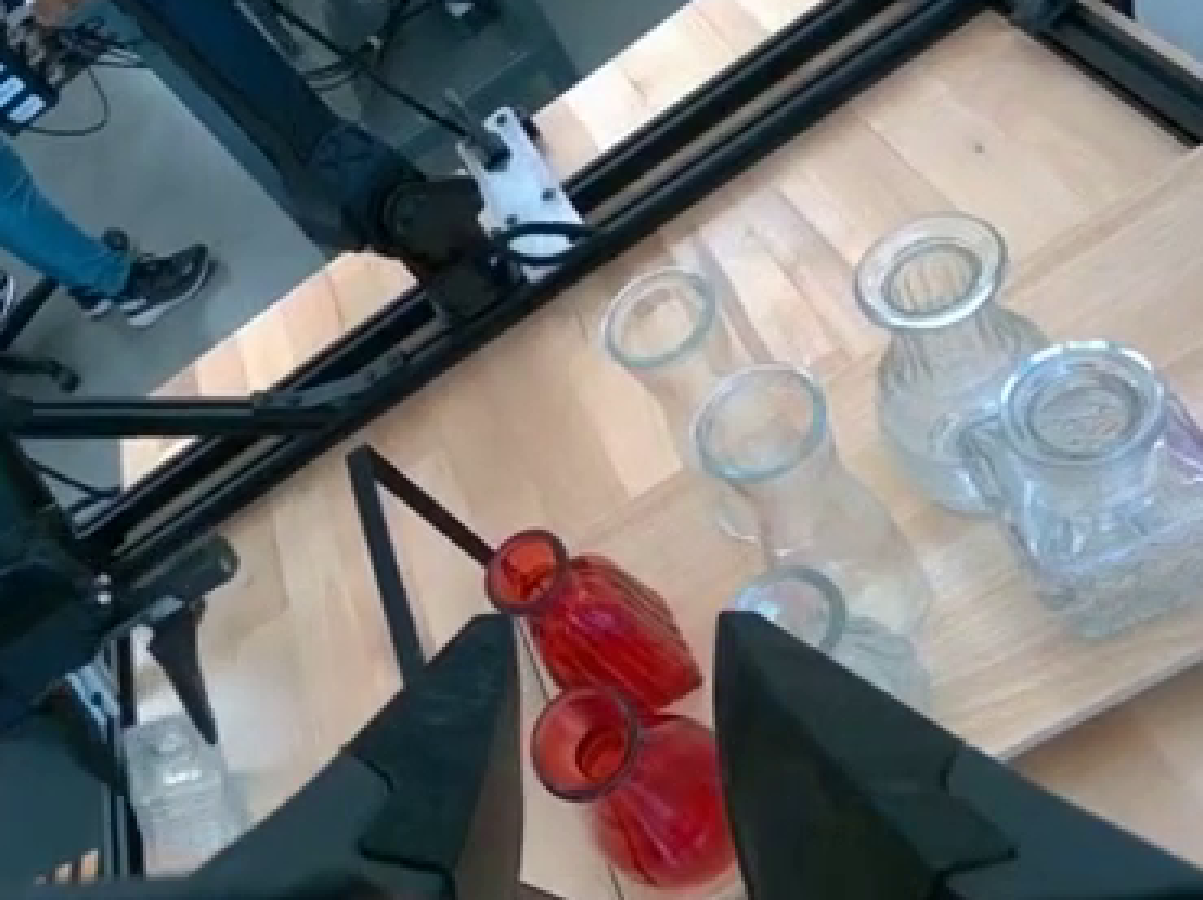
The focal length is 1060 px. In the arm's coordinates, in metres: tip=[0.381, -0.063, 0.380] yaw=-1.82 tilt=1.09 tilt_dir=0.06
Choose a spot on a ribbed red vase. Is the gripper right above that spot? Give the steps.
Ribbed red vase: at (606, 631)
Going straight down, the gripper lands: below the picture
Offset right in the picture ≈ -0.111 m
Offset up in the picture ≈ 0.164 m
Picture right, in the arm's axes = (cos(yaw), sin(yaw)) = (cos(-1.82), sin(-1.82)) = (-0.247, -0.969)
Picture up, in the arm's axes = (-sin(yaw), cos(yaw)) = (0.969, -0.247)
Move = offset right × picture right + offset up × picture up = -0.111 × (-0.247, -0.969) + 0.164 × (0.969, -0.247) = (0.186, 0.067) m
New position = tip + move = (0.381, -0.063) + (0.186, 0.067) = (0.567, 0.004) m
Distance to move = √(0.186² + 0.067²) = 0.198 m
Lined up (within 0.02 m)? 0.198 ≥ 0.02, so no
